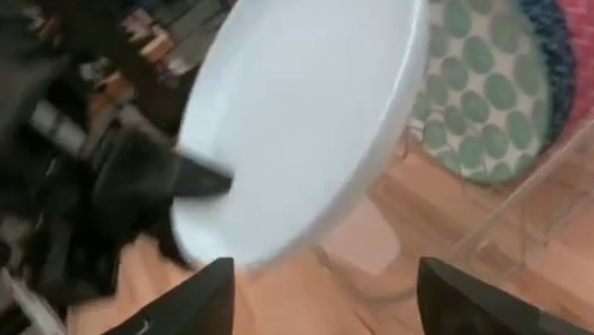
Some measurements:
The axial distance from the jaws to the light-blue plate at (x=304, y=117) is 133 millimetres.
